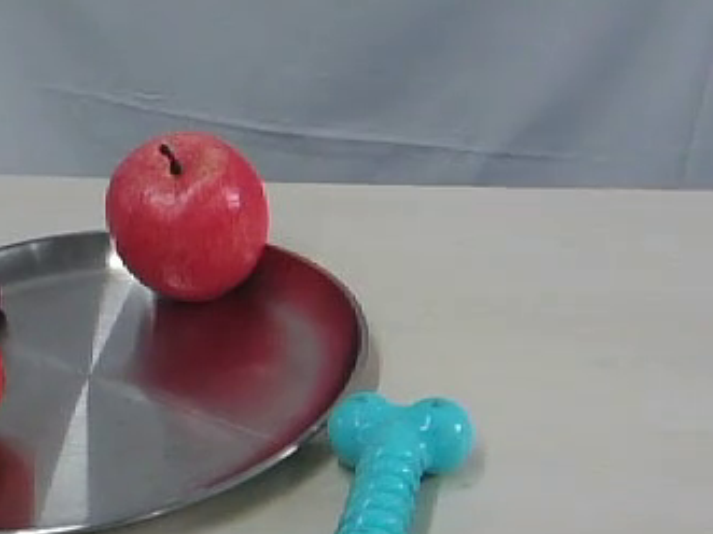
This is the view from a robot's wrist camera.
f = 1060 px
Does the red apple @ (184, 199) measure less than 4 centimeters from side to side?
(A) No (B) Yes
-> A
